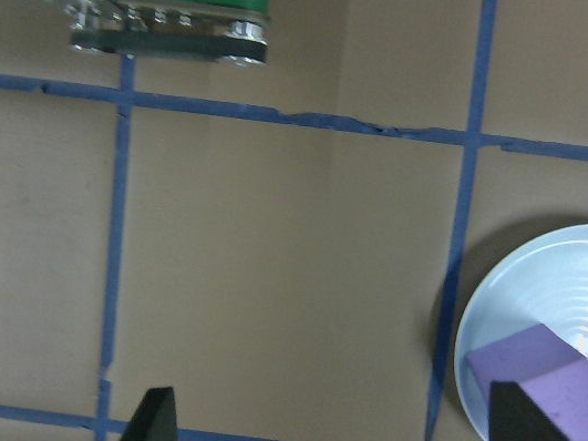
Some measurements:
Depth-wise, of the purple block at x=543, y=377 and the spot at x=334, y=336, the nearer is the purple block at x=543, y=377.
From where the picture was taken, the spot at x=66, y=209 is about 16.0 inches away.
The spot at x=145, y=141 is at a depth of 15.6 inches.
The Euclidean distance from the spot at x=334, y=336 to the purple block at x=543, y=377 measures 6.0 inches.
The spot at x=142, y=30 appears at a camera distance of 12.6 inches.
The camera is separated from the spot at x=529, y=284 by 15.6 inches.
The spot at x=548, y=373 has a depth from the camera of 14.0 inches.
